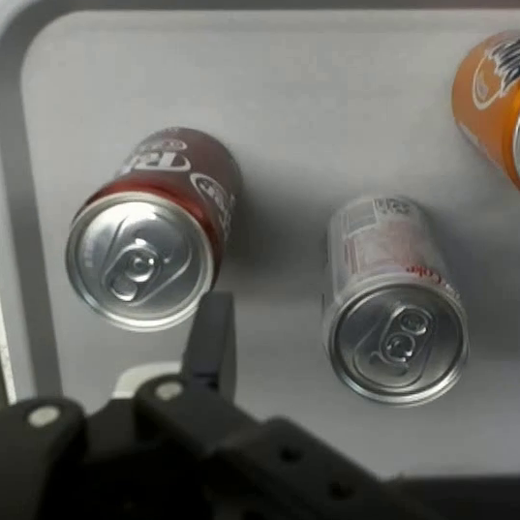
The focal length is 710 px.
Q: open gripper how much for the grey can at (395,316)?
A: Approximately 0.050m.
